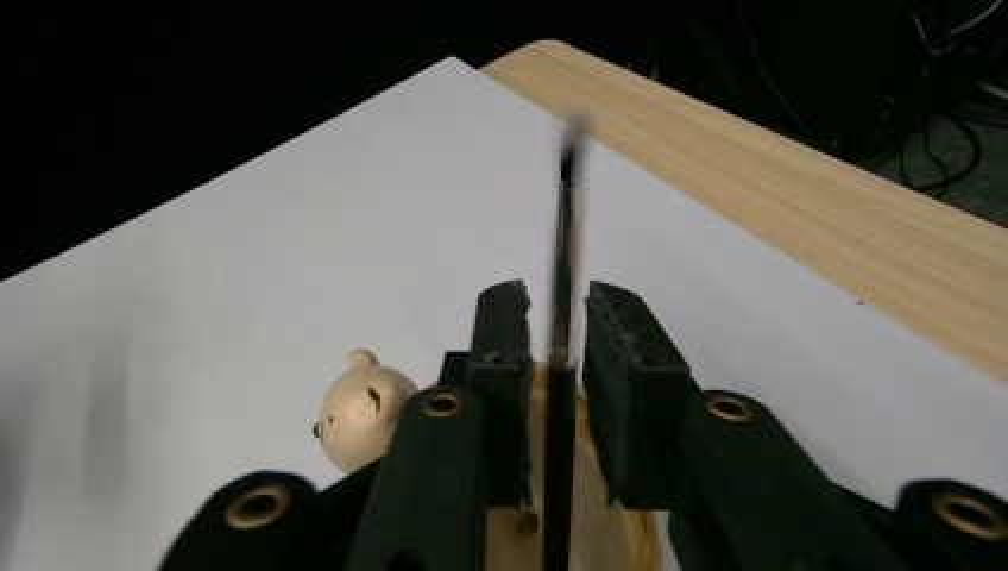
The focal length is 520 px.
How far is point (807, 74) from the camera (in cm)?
114.0
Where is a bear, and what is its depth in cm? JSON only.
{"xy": [360, 412], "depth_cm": 11.6}
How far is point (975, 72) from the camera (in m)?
1.133
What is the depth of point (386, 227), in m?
0.336
